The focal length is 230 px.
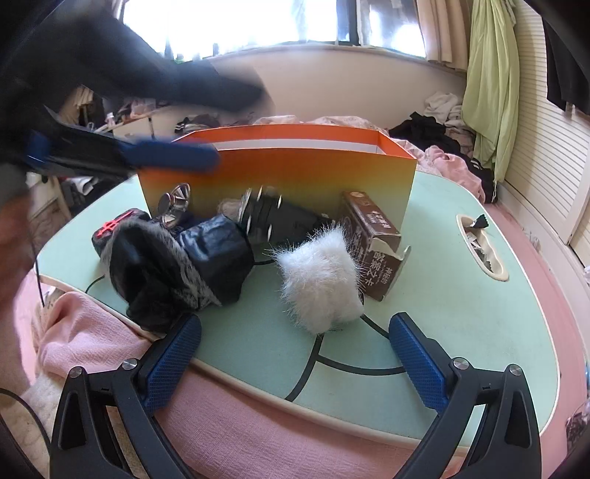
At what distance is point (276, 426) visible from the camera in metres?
0.08

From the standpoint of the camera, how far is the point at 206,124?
124.1 centimetres

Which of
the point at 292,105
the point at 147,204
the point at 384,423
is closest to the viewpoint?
the point at 384,423

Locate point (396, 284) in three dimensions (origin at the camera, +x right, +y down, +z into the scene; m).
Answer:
(0.067, 0.022, 0.138)

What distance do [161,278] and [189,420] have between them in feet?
0.23

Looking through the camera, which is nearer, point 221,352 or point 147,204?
point 221,352

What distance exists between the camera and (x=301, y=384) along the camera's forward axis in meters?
0.09

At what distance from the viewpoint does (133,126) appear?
971mm

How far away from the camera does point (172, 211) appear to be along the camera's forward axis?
14.2cm

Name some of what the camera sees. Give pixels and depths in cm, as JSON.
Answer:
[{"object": "white fluffy pouch", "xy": [321, 276], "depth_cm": 8.8}, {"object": "orange box", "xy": [280, 173], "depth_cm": 15.3}, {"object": "brown carton", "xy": [372, 240], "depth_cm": 11.1}, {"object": "pale green table", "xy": [461, 295], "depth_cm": 12.7}]

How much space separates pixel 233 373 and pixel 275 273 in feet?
0.23

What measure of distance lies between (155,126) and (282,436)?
4.925 ft

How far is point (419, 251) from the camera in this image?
0.16 metres

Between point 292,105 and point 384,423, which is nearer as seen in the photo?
point 384,423

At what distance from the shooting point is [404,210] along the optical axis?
0.548 feet

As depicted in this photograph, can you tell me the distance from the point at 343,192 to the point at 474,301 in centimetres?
12.6

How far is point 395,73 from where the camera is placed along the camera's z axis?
35.51 inches

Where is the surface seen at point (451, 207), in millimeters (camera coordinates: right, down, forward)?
(193, -53, 228)
